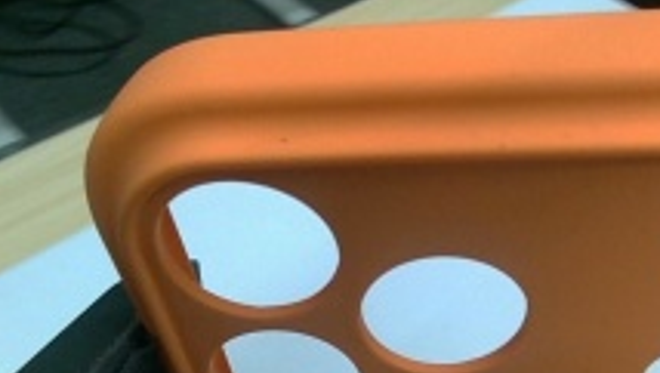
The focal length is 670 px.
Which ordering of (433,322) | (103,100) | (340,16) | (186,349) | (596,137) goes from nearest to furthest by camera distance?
1. (596,137)
2. (186,349)
3. (433,322)
4. (340,16)
5. (103,100)

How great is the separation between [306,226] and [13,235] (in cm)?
16.2

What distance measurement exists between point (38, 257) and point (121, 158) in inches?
12.42

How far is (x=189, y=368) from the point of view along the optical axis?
0.078 meters

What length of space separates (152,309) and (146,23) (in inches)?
68.73

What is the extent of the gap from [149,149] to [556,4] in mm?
532

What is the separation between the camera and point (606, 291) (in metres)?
0.063

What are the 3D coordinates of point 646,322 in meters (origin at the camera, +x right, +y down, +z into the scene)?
(0.033, 0.014, 0.065)

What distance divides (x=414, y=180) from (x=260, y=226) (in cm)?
31.1

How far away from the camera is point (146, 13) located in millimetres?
1746

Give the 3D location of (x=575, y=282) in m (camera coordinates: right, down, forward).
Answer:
(0.024, 0.009, 0.063)

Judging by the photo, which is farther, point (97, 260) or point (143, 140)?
point (97, 260)

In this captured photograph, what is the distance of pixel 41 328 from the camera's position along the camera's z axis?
0.319m

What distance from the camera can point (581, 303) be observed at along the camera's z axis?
65mm

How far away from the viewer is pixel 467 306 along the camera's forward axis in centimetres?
32.9

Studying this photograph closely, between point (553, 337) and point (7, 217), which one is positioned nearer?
point (553, 337)

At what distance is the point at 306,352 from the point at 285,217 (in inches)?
3.36

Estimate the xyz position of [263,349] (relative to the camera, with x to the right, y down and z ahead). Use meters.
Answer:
(-0.030, 0.076, 0.311)

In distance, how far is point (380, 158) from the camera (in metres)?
0.056

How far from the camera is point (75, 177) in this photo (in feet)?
1.373

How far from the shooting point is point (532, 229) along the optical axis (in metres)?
0.060

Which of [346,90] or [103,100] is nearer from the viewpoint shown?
[346,90]

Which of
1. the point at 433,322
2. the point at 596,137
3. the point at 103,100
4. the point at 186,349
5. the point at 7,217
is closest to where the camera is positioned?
the point at 596,137
